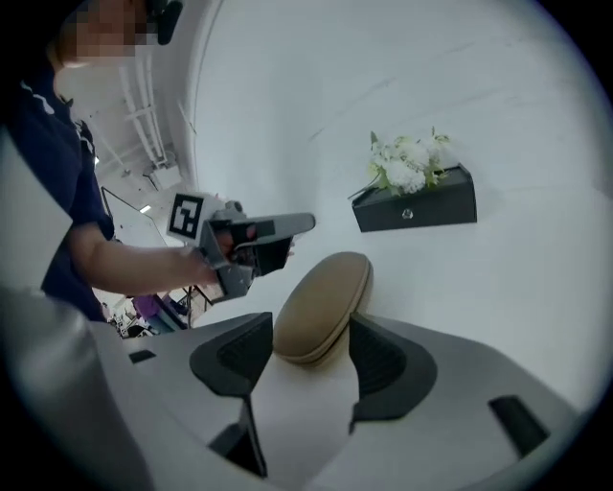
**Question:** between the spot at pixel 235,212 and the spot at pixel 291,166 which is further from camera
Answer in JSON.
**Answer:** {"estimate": "spot at pixel 291,166"}

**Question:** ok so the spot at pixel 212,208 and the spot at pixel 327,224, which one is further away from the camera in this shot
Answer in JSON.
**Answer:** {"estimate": "spot at pixel 327,224"}

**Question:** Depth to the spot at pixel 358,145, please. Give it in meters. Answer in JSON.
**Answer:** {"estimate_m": 0.344}

